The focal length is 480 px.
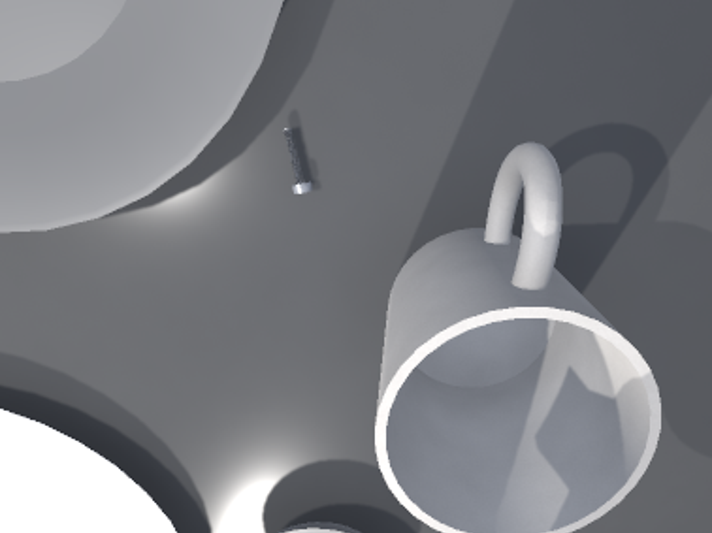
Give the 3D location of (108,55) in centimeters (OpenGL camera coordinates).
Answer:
(-8.6, 7.4, -19.4)

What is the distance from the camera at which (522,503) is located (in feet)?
0.473

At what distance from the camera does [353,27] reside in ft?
0.613

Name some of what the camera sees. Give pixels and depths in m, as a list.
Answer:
- mug (513, 387): 0.207 m
- plate (16, 10): 0.196 m
- bolt (300, 179): 0.199 m

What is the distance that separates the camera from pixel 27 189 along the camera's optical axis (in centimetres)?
20.1

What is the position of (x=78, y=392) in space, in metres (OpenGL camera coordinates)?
(-0.131, -0.063, -0.246)

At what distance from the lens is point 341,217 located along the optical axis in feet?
0.679

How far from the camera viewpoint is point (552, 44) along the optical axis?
0.180 meters

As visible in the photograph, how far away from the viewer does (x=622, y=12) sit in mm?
174

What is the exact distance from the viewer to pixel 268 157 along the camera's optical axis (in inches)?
8.02

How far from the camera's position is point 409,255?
0.682 ft
